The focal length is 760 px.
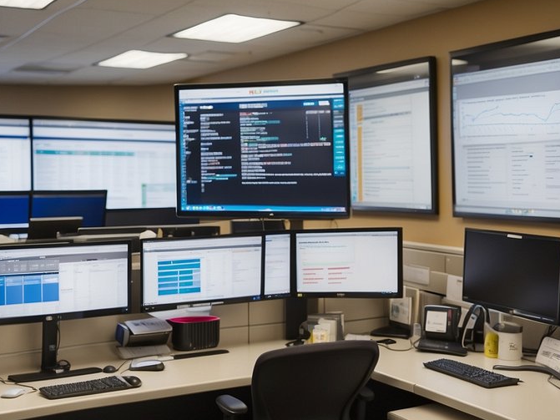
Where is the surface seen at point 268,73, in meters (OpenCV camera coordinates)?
(-0.10, -1.14, 6.49)

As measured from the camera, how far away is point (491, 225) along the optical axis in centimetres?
417

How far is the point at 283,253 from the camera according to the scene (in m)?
3.36

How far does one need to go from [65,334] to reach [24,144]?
381 centimetres

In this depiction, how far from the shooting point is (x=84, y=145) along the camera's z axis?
22.1 feet

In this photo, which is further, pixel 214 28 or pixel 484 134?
pixel 214 28

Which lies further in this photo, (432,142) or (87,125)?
(87,125)

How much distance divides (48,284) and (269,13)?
93.6 inches

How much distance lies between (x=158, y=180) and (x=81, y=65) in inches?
47.6

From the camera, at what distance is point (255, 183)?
3291mm

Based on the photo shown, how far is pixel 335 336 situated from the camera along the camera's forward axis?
10.9ft

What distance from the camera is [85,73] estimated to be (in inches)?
284

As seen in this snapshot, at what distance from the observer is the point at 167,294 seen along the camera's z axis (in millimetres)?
3151

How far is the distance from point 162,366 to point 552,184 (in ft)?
6.86

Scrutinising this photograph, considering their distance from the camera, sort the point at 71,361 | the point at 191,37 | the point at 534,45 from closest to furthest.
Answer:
the point at 71,361 → the point at 534,45 → the point at 191,37

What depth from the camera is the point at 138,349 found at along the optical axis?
10.4ft

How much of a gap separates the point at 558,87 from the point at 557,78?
40mm

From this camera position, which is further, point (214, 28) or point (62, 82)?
point (62, 82)

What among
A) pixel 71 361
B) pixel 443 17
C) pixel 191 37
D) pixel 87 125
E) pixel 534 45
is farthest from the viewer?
pixel 87 125

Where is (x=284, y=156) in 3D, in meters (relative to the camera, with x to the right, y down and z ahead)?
(0.02, -0.23, 3.26)

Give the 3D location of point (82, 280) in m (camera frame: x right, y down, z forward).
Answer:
(-0.77, 0.27, 2.97)

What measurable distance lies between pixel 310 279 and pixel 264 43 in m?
2.71

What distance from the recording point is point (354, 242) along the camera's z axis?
11.1 ft
